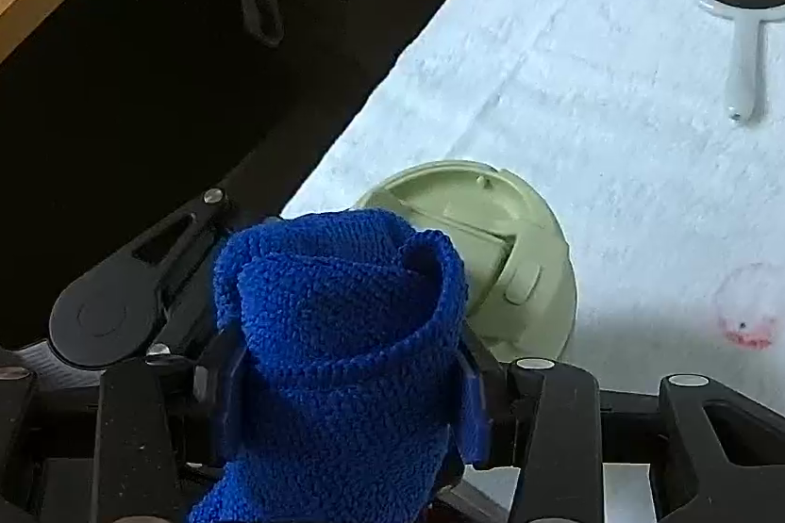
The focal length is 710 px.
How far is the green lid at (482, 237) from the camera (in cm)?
24.0
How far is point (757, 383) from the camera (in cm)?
25.0
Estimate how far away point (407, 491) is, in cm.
11.7
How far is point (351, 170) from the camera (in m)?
0.421
